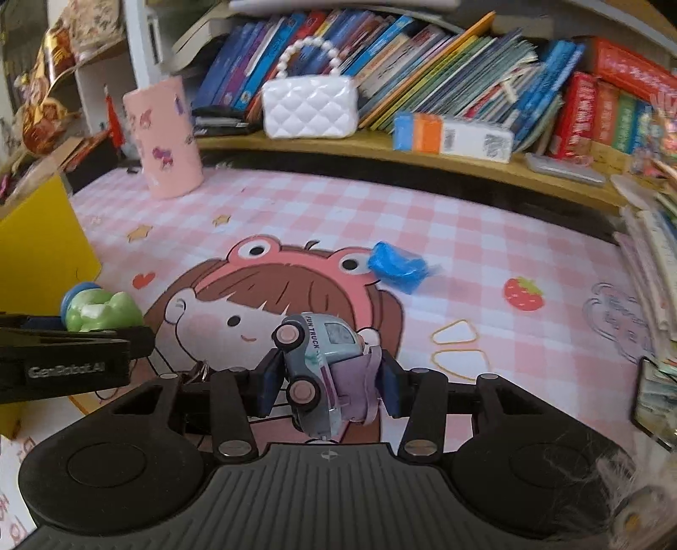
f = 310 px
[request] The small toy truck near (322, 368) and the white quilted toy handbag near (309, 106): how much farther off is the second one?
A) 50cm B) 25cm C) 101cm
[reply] B)
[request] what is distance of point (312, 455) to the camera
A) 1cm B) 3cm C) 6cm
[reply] C)
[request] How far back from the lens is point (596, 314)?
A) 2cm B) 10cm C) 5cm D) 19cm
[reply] D)
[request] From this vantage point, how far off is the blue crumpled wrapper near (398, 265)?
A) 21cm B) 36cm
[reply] A)
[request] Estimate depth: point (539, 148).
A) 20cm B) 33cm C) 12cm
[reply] B)
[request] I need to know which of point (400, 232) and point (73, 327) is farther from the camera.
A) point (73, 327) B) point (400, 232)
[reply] B)
